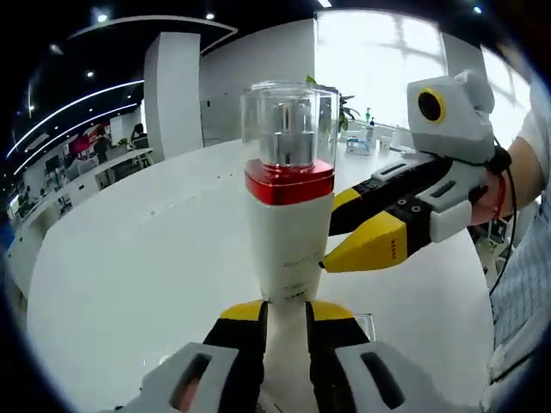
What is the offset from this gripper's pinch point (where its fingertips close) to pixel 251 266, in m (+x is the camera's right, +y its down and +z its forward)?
(-0.033, 0.005, 0.073)

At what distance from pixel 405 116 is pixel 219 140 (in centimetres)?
281.0

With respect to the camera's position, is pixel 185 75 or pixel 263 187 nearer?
pixel 263 187

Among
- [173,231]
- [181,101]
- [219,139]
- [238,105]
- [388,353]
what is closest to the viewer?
[388,353]

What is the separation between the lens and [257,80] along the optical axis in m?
1.97

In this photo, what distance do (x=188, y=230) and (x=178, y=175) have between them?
35.3 cm

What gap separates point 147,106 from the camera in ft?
5.45

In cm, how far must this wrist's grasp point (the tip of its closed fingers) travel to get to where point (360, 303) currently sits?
8.8

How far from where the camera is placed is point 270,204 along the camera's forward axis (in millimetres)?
68

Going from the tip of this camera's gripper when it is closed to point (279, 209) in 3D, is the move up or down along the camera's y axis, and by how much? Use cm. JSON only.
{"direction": "up", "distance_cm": 5.3}

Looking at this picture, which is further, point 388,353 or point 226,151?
point 226,151

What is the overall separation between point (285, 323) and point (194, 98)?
2.75 metres

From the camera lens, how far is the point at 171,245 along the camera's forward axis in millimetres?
223

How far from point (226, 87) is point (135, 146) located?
2.07 metres

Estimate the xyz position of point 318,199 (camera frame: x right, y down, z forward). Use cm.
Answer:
(1.4, -0.7, 7.4)

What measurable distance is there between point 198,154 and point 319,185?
34.49 inches

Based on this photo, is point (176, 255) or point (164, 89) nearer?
point (176, 255)

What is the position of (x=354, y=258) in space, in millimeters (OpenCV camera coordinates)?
(35, 20, 84)

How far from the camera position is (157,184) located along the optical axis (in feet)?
1.48

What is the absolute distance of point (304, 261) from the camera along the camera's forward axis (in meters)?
0.08

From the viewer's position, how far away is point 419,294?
0.15 m

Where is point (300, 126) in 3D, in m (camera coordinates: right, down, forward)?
(0.007, -0.035, 0.063)

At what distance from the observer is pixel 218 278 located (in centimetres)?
18.0

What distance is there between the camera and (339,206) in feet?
0.44

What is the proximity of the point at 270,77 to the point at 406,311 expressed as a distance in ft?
8.60

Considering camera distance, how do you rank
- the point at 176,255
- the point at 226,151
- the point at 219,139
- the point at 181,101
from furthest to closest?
the point at 219,139 → the point at 181,101 → the point at 226,151 → the point at 176,255

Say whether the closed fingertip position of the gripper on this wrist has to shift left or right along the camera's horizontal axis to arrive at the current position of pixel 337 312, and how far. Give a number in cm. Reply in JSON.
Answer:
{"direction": "right", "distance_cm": 3.2}
